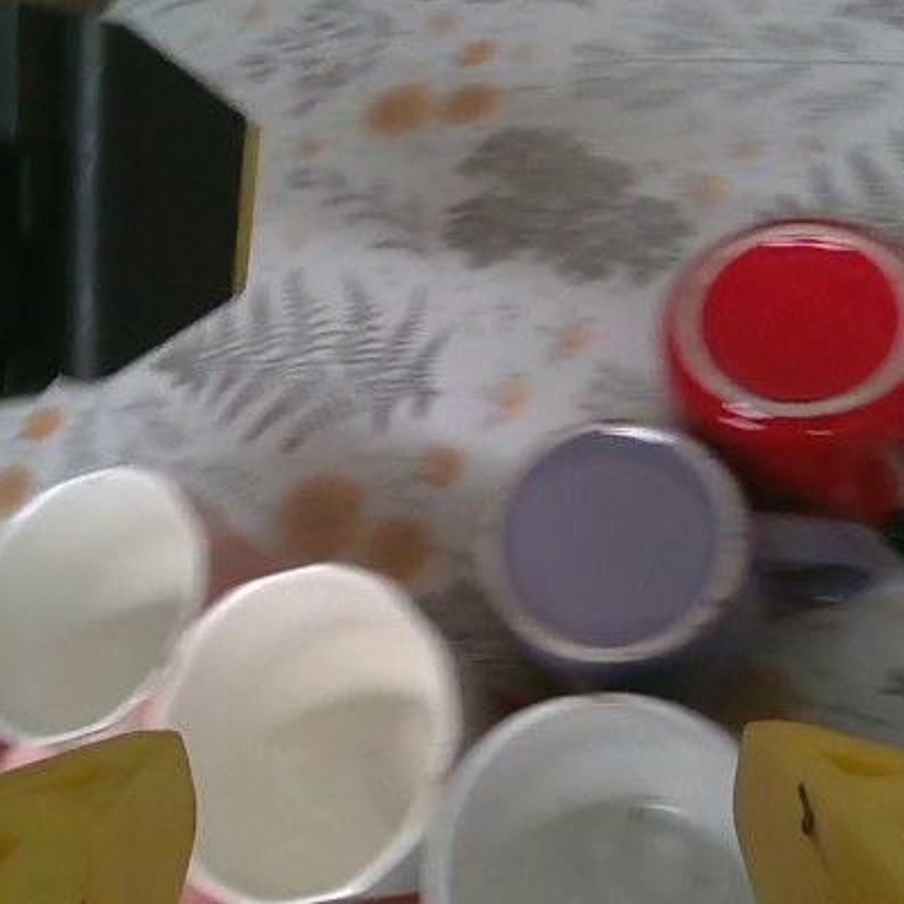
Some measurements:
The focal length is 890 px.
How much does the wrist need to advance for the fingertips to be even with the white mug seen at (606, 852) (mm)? 126 mm.
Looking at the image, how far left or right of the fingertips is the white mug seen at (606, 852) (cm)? Right by 4.8 cm.
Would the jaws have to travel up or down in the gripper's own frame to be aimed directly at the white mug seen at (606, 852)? Down.
